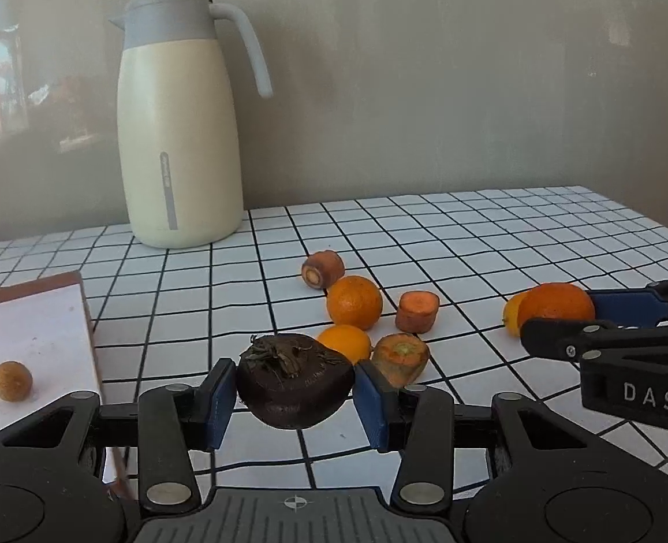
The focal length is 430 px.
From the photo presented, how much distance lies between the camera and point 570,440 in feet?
0.25

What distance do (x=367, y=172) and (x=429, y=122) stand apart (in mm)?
119

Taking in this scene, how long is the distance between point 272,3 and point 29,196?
0.42 m

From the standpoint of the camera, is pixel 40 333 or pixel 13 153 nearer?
pixel 40 333

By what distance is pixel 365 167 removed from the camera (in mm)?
596

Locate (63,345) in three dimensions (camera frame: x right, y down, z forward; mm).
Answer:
(-198, 56, 270)

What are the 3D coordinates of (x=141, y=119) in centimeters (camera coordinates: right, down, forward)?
(-18.6, -15.0, 37.5)

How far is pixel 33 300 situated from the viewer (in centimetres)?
27.0

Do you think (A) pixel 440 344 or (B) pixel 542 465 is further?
(A) pixel 440 344

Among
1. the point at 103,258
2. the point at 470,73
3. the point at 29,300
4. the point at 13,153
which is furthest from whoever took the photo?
the point at 470,73

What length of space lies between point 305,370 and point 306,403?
0.47 inches

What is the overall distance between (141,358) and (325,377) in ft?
0.61

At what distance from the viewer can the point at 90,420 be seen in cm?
7.8

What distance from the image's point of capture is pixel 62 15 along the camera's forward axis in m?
0.41

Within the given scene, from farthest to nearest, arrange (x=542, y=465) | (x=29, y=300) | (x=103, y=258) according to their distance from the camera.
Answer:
(x=103, y=258) → (x=29, y=300) → (x=542, y=465)

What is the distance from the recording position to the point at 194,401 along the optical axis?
0.10 meters

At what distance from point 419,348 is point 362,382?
130 millimetres

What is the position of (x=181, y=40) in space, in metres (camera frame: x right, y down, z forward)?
(-0.145, -0.225, 0.359)

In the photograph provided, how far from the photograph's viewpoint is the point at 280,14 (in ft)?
1.58

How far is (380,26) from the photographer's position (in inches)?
20.37

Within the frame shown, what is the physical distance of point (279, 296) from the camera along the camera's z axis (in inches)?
13.86

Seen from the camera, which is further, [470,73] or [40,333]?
[470,73]

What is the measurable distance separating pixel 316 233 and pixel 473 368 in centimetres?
25.6
